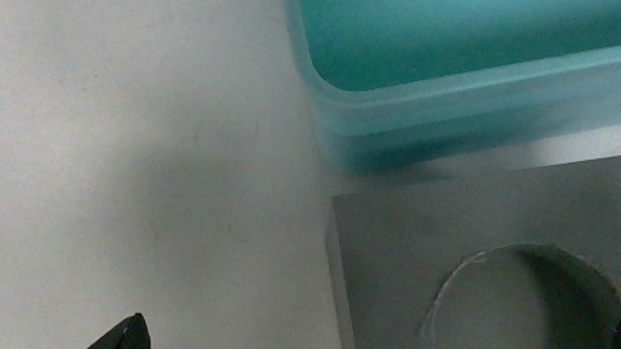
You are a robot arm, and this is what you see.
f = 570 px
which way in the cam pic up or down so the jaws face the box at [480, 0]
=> up
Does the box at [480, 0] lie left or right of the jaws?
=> right
